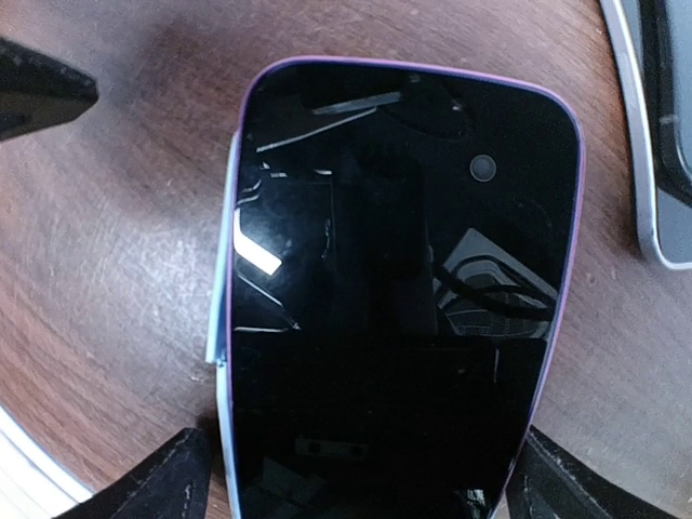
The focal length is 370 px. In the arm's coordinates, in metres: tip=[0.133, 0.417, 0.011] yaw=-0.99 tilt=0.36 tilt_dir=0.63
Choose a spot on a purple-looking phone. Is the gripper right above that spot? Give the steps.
Purple-looking phone: pixel (404, 195)
Going straight down, the gripper lands at: (357, 453)
Offset right in the image ≈ 0.011 m
Offset up in the image ≈ 0.068 m
Image right, in the arm's axes = (cos(yaw), sin(yaw)) = (cos(-0.99), sin(-0.99)) = (0.549, -0.836)
Image up, in the arm's axes = (-sin(yaw), cos(yaw)) = (0.836, 0.549)
Move = offset right × image right + offset up × image up = 0.011 × (0.549, -0.836) + 0.068 × (0.836, 0.549) = (0.063, 0.028) m
Target = tip + move = (0.133, 0.417) + (0.063, 0.028) = (0.196, 0.445) m
Distance to move = √(0.063² + 0.028²) = 0.069 m
Lined up (within 0.02 m)? 0.069 ≥ 0.02, so no
